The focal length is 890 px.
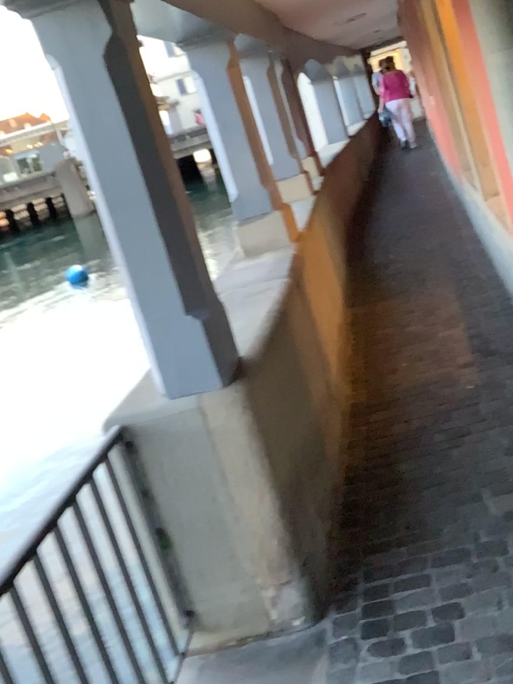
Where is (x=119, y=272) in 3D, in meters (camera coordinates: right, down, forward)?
(-0.38, -0.20, 2.51)

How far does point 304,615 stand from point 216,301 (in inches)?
37.6

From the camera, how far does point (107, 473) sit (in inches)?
93.9

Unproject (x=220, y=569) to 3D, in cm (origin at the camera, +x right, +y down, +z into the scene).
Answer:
(-10, 66, 269)

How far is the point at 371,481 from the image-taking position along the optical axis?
3.37 m

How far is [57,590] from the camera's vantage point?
2.00 m

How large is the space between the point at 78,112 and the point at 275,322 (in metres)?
1.15

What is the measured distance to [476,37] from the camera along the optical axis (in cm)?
316

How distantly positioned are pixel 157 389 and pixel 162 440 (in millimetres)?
143

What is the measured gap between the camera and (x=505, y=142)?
334 cm

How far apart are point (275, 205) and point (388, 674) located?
8.85 feet

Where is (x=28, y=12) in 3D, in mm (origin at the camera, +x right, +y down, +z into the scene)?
(-586, -842, 2226)

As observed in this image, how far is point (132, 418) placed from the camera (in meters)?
2.58

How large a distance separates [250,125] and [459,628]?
9.35 feet

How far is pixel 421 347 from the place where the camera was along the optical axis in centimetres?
460

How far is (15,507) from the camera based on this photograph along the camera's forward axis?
1.99m

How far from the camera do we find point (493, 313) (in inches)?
185
